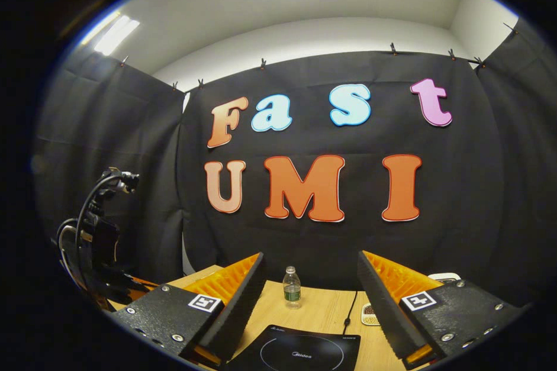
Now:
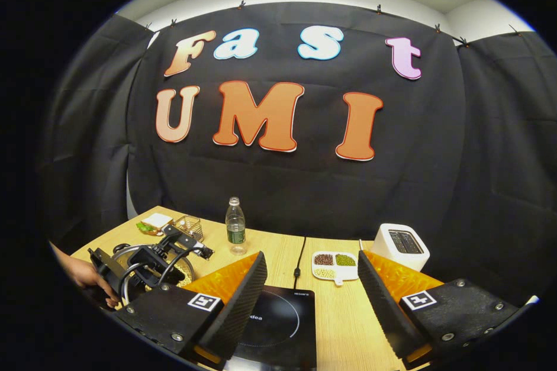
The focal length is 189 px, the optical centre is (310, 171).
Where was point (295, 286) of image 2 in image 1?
[344, 332]
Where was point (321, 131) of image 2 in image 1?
[365, 199]
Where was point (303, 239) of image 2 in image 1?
[355, 293]
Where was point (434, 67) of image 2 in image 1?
[461, 104]
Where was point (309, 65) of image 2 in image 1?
[344, 133]
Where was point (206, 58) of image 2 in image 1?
[245, 130]
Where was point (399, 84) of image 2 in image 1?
[433, 135]
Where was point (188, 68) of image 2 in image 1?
[230, 140]
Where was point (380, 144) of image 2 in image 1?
[424, 202]
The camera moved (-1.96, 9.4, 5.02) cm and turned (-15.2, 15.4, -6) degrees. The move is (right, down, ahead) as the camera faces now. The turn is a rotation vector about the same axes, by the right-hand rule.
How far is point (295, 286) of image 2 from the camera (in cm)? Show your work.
Match in image 1: (344, 332)
Lens distortion: too large to triangulate
Estimated depth ≈ 42.6 cm
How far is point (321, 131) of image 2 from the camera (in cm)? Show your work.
Match in image 1: (365, 199)
Lens distortion: too large to triangulate
Estimated depth ≈ 59.6 cm
